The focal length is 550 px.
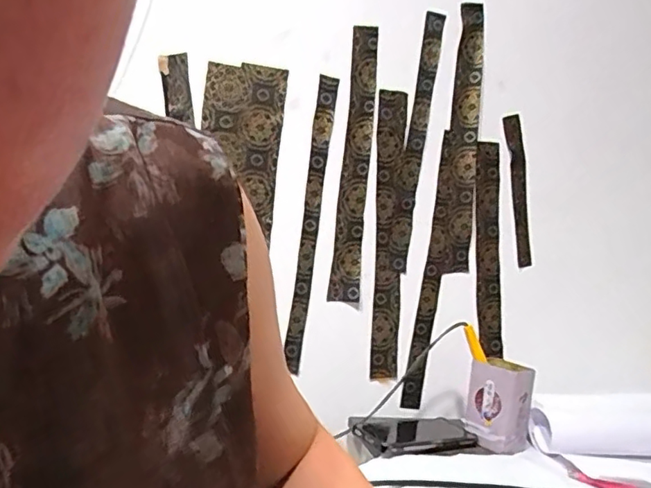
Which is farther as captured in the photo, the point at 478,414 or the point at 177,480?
the point at 478,414

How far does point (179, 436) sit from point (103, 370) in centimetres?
5.0

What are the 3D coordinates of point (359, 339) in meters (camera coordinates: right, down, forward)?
(0.053, 0.147, 0.846)

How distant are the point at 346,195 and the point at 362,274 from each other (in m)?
0.124

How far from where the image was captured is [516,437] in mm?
749

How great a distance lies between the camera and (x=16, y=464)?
16.7 cm

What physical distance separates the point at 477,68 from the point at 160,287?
0.790m

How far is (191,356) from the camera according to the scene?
0.769 feet

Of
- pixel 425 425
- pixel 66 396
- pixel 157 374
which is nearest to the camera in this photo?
pixel 66 396

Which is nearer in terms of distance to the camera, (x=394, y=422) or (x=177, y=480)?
(x=177, y=480)

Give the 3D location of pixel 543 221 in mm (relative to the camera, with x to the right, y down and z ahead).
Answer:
(497, -51, 1244)

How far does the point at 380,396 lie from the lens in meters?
0.849

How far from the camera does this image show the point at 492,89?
0.908 m

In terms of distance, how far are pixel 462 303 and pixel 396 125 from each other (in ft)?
0.998

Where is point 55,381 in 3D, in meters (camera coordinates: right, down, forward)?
(-0.089, 0.045, 0.180)

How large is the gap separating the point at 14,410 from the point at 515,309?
122.6 centimetres

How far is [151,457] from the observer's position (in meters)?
0.214

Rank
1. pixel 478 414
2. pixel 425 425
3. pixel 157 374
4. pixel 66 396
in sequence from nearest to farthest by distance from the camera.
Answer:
pixel 66 396
pixel 157 374
pixel 478 414
pixel 425 425

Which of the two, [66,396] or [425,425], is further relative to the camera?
[425,425]

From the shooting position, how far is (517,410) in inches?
29.92

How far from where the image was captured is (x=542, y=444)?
78.7 centimetres

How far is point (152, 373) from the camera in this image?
221mm

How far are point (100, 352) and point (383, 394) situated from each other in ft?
2.309
